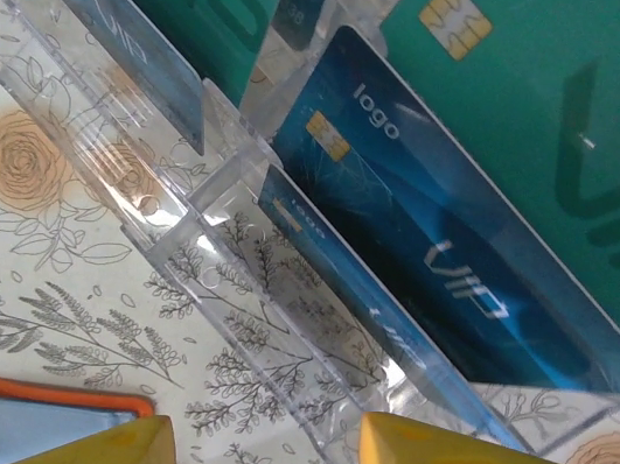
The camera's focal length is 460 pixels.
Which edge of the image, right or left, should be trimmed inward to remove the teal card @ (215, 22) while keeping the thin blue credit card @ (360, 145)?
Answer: Left.
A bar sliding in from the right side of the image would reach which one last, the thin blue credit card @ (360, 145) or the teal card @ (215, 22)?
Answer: The teal card.
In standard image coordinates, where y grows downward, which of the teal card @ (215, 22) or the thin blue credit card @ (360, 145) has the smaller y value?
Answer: The teal card.
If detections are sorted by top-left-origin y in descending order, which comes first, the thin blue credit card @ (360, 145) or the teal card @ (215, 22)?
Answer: The thin blue credit card.
